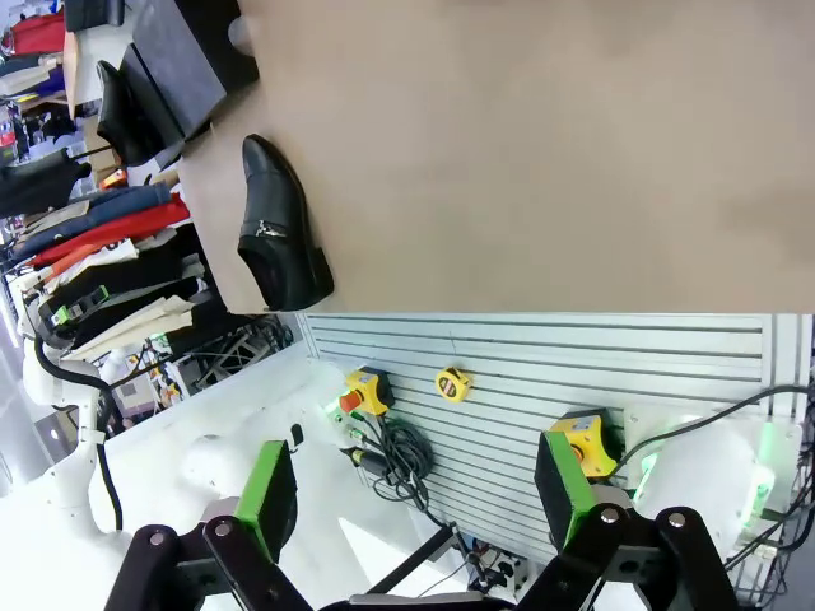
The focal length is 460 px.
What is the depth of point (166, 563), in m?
0.085
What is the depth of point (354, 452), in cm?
116.8
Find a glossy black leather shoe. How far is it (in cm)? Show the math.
Location: (289, 270)
Endpoints: (240, 234), (307, 212)
Apparent size = √((307 - 240)² + (234 - 212)²) = 71 px
True size ≈ 10.2 cm
Depth = focal length × true size / apparent size = 460 × 10.2 / 71 = 66.1 cm
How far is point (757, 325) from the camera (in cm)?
39.1
